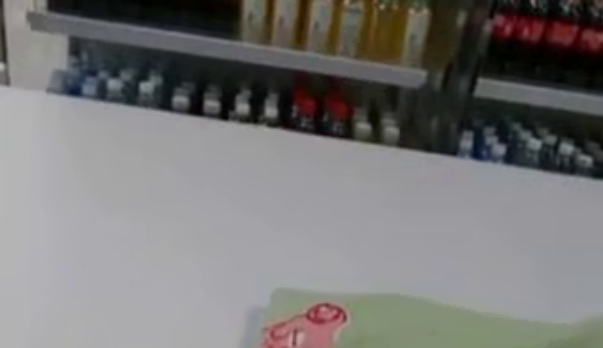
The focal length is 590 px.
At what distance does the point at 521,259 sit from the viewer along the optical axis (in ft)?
1.367

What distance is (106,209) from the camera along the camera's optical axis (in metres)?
0.387

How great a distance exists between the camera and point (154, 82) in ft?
4.742

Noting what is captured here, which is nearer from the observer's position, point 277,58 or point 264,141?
point 264,141

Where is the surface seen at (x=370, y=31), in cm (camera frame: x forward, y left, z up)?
(138.3, -15.5, 31.9)

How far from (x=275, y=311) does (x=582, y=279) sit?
0.744ft

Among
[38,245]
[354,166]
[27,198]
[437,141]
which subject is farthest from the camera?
[437,141]

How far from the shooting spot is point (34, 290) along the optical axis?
298mm

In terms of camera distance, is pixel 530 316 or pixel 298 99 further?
pixel 298 99

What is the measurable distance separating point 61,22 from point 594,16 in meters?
1.187

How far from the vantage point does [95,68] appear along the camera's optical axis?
1.555 m

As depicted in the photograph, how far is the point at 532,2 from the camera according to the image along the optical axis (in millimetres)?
1364

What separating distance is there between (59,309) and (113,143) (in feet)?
0.729

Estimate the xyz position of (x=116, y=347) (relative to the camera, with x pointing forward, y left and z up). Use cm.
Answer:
(26.9, 8.8, -8.2)

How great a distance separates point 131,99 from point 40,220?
110.2 centimetres

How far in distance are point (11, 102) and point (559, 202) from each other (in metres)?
0.500

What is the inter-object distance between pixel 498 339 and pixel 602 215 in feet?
0.858

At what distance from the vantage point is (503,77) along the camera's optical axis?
4.563 ft

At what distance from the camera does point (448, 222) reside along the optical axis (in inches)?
17.86

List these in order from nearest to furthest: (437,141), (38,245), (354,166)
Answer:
(38,245) < (354,166) < (437,141)

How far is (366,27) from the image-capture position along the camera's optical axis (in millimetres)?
1383

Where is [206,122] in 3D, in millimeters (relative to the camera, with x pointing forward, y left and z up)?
(568, 91, 48)
